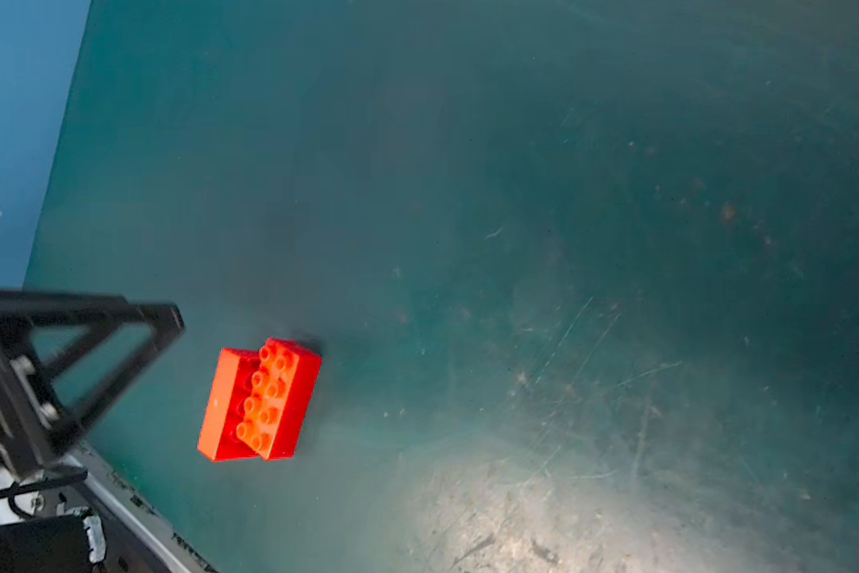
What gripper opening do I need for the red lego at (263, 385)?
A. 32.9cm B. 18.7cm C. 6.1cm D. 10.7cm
C. 6.1cm
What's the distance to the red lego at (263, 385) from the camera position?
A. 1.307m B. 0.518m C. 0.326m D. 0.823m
C. 0.326m
